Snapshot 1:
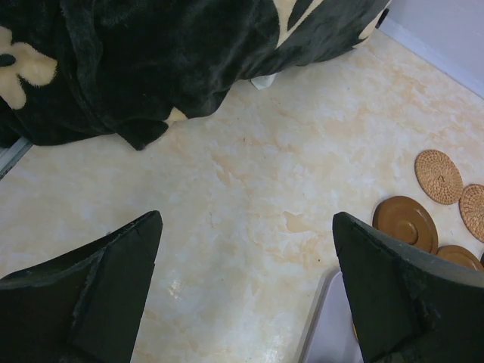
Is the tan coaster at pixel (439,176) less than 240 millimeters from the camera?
No
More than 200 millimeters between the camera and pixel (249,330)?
Yes
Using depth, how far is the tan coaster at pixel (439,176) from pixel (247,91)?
About 355 millimeters
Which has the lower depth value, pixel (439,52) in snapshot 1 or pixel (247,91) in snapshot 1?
Pixel (247,91) in snapshot 1
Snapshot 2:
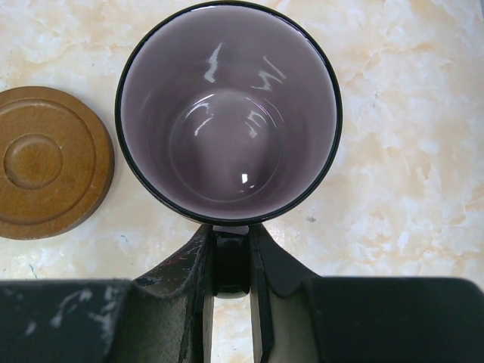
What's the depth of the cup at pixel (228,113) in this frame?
About 153 millimeters
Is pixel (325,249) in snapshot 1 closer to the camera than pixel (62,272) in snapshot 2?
No
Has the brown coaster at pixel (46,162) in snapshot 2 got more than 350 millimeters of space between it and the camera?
No
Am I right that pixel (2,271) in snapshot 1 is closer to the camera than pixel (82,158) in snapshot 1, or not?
Yes
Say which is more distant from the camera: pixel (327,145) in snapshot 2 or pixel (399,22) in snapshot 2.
Pixel (399,22) in snapshot 2
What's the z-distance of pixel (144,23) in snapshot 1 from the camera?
About 218 millimeters
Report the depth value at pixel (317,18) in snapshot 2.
About 244 millimeters
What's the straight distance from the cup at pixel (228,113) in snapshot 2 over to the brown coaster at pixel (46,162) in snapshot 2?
About 146 millimeters
